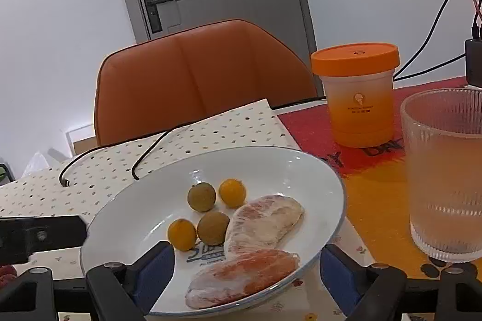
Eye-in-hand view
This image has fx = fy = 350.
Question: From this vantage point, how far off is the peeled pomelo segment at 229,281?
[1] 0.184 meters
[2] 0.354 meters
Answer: 1

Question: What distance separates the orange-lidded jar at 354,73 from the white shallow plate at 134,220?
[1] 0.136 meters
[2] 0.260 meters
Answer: 2

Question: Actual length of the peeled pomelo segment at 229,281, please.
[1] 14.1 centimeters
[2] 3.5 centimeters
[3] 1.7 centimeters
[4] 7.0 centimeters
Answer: 4

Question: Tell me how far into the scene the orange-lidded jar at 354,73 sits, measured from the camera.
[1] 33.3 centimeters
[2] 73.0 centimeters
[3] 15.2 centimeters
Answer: 1

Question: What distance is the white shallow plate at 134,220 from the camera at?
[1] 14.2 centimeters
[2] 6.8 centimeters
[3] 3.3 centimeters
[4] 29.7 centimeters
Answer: 4

